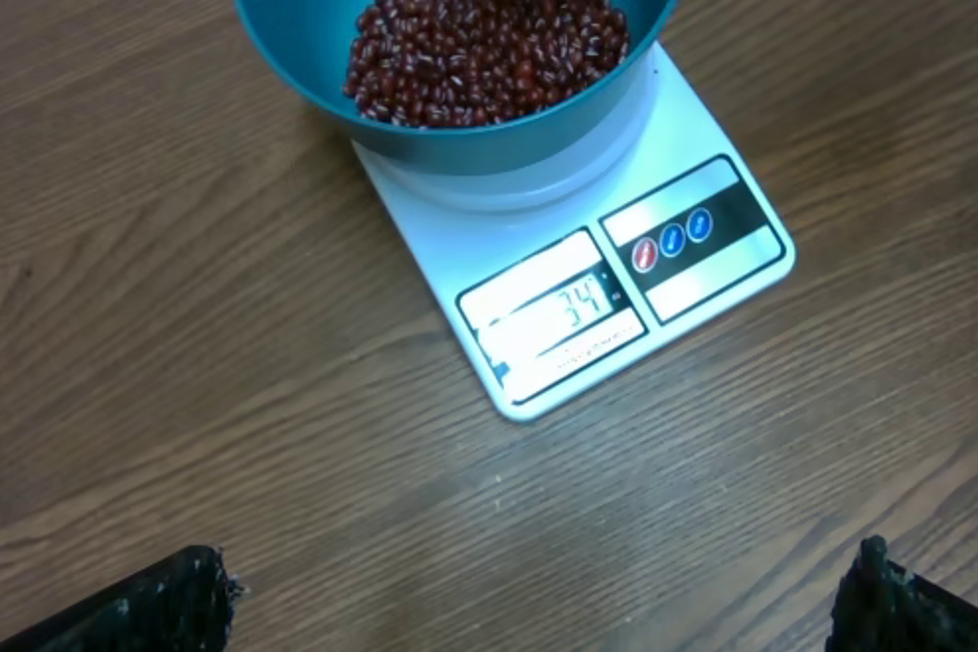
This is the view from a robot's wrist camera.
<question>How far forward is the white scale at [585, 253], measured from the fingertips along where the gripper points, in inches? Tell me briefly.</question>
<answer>About 8.1 inches along the axis.</answer>
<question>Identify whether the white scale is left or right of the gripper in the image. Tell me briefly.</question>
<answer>Going by the photo, right.</answer>
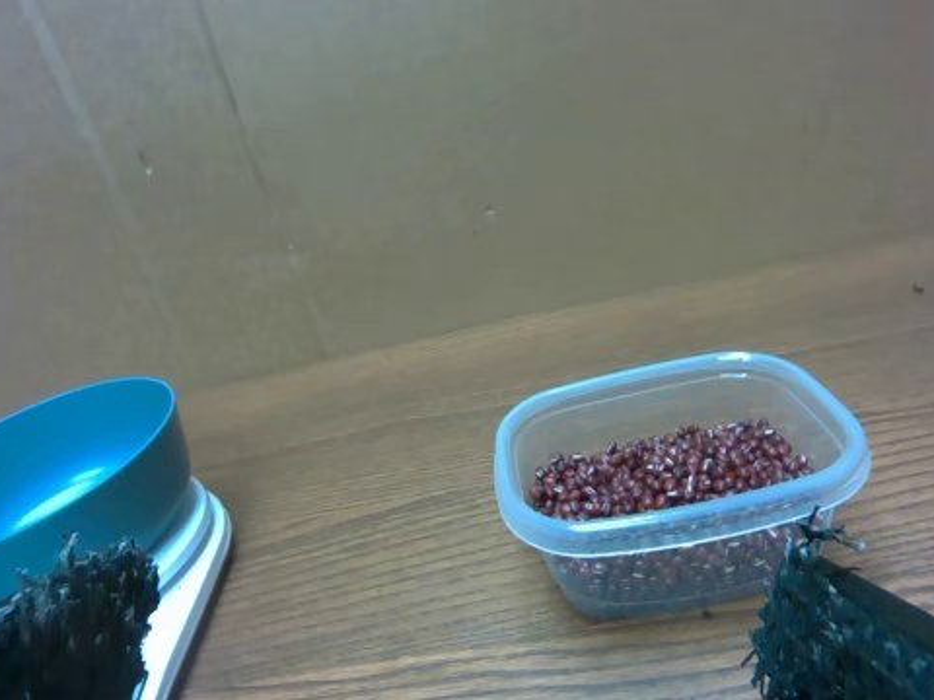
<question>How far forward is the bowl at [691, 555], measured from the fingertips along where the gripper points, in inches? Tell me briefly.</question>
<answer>About 5.1 inches along the axis.</answer>
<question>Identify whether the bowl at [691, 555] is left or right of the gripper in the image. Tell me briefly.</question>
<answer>Going by the photo, right.</answer>
